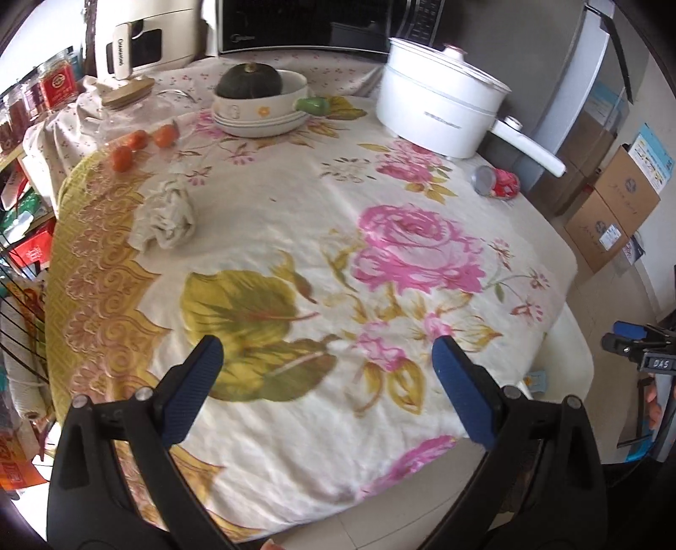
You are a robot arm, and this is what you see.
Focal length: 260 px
The distance between the camera and the surface at x=316, y=373 comes out to 19 cm.
From the camera's viewpoint, the closer of the surface at x=182, y=338 and the surface at x=219, y=143 is the surface at x=182, y=338.
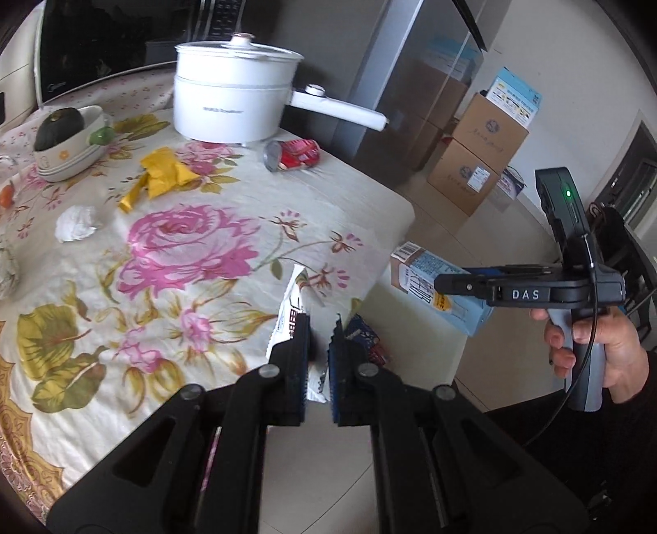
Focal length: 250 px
The distance between the camera and the surface at x=529, y=199 comes out to 189 cm.
From the camera's viewpoint, the closer of the surface at x=423, y=365 and the surface at x=122, y=175 is the surface at x=122, y=175.
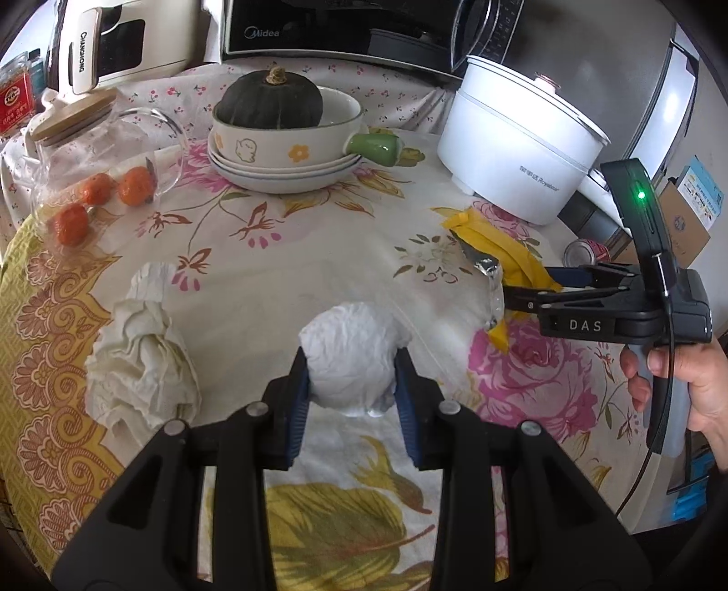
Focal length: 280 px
The distance between the camera and the surface at x=260, y=219 comes out to 23 cm.
From the camera's viewpoint, the closer of the surface at x=467, y=212 and the surface at x=526, y=269 is the surface at x=526, y=269.
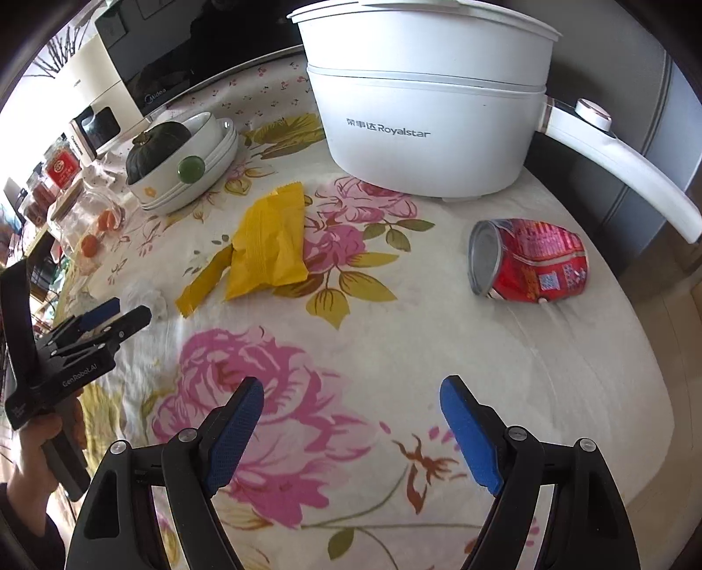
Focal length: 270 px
The distance between the camera and the surface at x=186, y=211 comes out to 28 cm.
From the camera's viewpoint, the closer of the surface at x=434, y=445 and the surface at x=240, y=110 is the surface at x=434, y=445.
